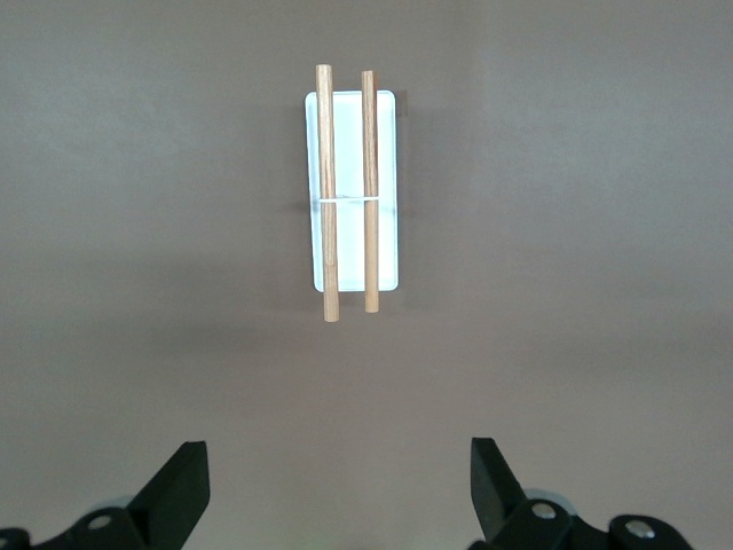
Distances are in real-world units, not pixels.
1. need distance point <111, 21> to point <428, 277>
47.7 cm
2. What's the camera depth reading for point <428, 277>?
56.2 cm
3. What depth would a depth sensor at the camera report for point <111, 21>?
50.5 cm
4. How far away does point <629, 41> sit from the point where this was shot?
50.7 cm
